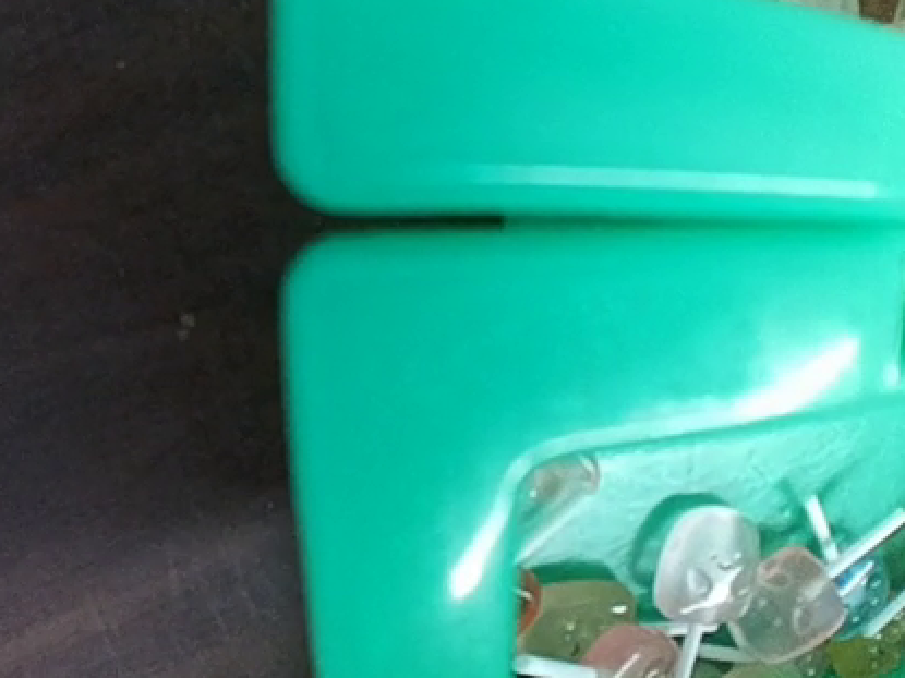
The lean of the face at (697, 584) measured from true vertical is 75°.
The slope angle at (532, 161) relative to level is 1°.
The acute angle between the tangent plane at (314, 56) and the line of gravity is 70°.
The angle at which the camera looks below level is 71°.
